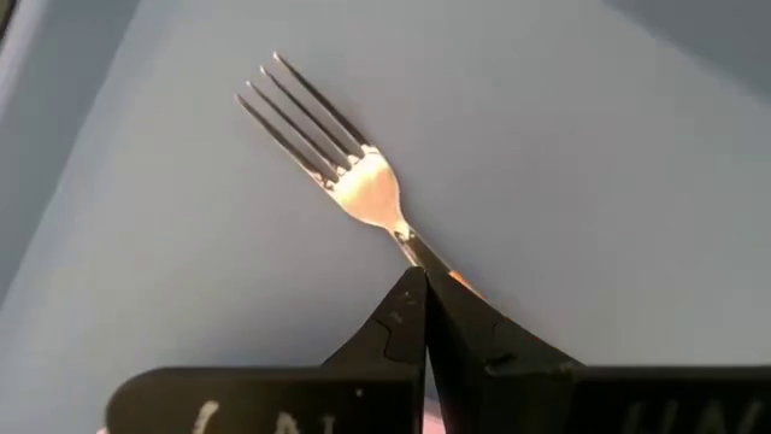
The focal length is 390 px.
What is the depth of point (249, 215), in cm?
15.1
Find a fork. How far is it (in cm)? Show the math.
Location: (352, 172)
Edge pixels: (337, 204), (383, 158)
Span in pixels = √((383 - 337)² + (204 - 158)²) = 65 px
True span ≈ 2.3 cm
Distance from the camera = focal length · true span / span in pixels = 390 · 2.3 / 65 = 13.8 cm
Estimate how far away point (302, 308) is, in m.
0.15
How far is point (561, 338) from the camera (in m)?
0.14
